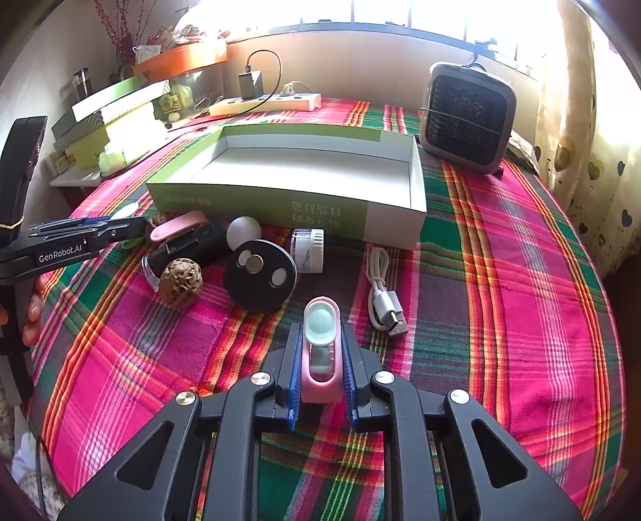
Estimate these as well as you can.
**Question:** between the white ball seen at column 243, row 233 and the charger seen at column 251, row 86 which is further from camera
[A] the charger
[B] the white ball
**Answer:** A

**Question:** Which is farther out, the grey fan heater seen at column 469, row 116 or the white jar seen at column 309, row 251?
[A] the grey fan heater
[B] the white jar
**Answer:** A

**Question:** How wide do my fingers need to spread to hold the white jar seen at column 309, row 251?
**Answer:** 1.9 cm

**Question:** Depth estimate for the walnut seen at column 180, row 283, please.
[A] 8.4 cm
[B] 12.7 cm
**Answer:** B

